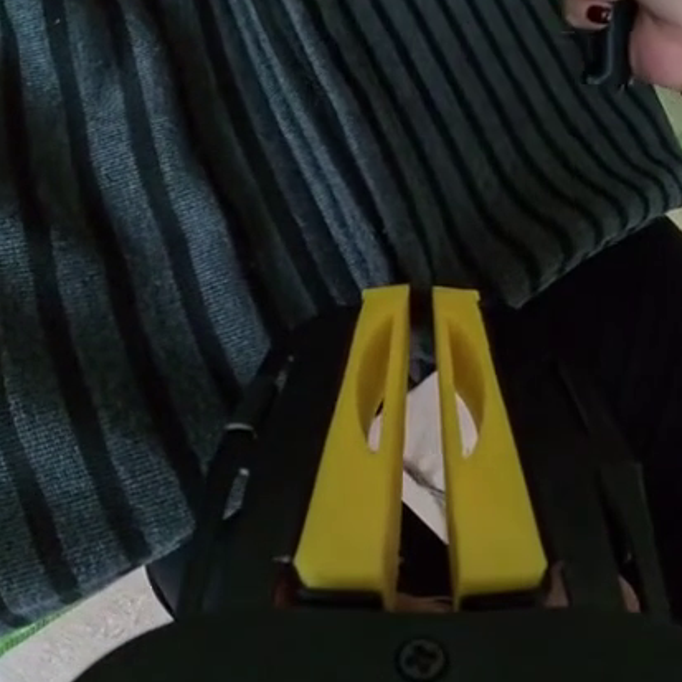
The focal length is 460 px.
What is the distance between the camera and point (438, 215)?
204mm

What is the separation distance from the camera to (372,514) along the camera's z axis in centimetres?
7.2

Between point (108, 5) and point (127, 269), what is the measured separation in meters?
0.107

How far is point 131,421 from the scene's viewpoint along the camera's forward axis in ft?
0.461

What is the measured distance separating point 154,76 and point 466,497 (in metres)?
0.177

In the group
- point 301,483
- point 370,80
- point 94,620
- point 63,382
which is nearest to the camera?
point 301,483

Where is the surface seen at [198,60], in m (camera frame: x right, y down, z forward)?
(-0.062, -0.112, 0.167)

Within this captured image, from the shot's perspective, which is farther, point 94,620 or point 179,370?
point 94,620

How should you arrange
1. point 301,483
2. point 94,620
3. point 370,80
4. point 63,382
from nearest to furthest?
point 301,483 < point 63,382 < point 370,80 < point 94,620

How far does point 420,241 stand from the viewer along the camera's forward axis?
7.60 inches

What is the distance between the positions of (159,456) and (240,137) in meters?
0.120

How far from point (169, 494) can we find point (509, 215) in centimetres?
19.3

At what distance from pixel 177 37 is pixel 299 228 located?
0.317 ft

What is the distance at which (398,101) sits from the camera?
0.202 m

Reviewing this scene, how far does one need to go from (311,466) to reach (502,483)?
33mm

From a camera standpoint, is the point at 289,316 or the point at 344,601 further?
the point at 289,316

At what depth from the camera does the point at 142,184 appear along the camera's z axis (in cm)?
15.4

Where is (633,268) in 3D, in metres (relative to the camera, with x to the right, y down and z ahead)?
(0.215, -0.053, 0.295)

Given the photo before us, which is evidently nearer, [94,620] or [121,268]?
[121,268]

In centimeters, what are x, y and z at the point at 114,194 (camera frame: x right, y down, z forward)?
(-8.1, -4.9, 15.0)

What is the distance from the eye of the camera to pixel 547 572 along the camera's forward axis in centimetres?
6.1

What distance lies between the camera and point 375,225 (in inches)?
7.27

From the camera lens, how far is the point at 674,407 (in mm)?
262
